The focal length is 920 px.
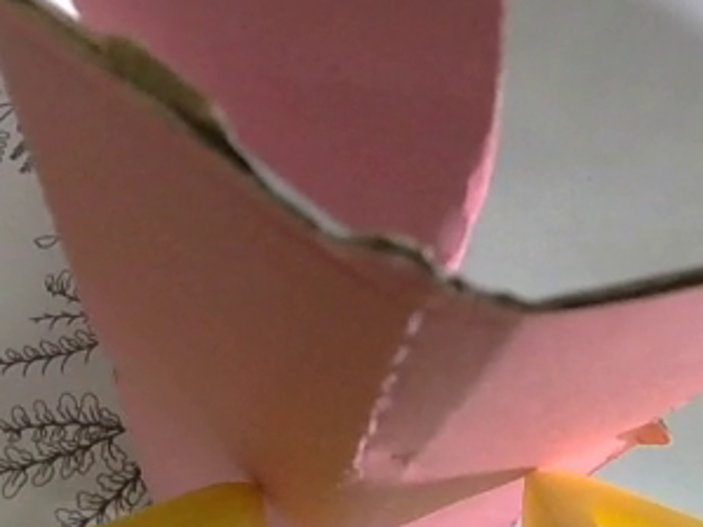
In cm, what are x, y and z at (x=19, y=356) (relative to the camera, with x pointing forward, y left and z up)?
(16.4, 5.8, -1.6)

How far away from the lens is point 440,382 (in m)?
0.06

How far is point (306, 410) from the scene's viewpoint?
7.3cm

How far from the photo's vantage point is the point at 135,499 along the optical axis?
162mm

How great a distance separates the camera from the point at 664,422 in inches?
8.05

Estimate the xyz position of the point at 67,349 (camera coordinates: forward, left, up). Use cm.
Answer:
(16.7, 5.1, -1.5)

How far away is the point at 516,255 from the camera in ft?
0.68

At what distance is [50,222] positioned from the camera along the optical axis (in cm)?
17.5

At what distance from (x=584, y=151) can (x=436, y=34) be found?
0.611 feet

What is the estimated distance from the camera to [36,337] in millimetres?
166

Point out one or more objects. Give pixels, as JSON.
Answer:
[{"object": "paper box", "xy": [255, 90]}]

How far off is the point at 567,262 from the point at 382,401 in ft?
0.51

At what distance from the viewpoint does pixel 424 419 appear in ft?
0.22
